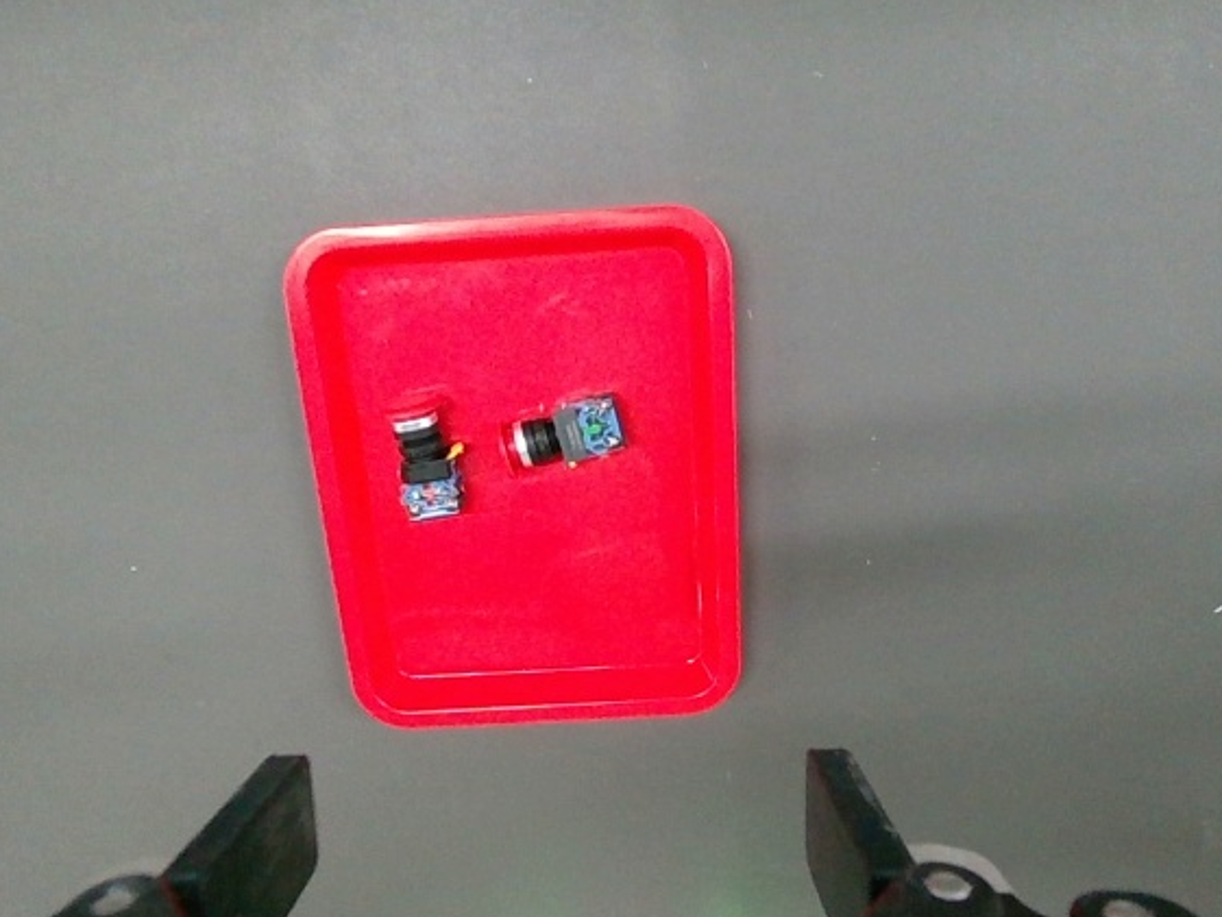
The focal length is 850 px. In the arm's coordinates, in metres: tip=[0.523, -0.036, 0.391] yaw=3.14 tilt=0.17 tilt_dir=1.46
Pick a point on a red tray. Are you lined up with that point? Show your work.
Red tray: pixel (611, 327)
Where the gripper would land: (610, 436)
Gap right in the image: about 0.001 m
Gap up in the image: about 0.064 m
Image right, in the arm's axes = (cos(yaw), sin(yaw)) = (cos(3.14), sin(3.14)) = (-1.000, 0.002)
Image up, in the arm's axes = (-sin(yaw), cos(yaw)) = (-0.002, -1.000)
Move = gap right * image right + gap up * image up = 0.001 * (-1.000, 0.002) + 0.064 * (-0.002, -1.000) = (-0.001, -0.064) m
New position = tip + move = (0.523, -0.036) + (-0.001, -0.064) = (0.522, -0.100) m
Length of the move = sqrt((-0.001)^2 + (-0.064)^2) = 0.064 m
Lined up (within 0.02 m)? 0.064 >= 0.02, so no
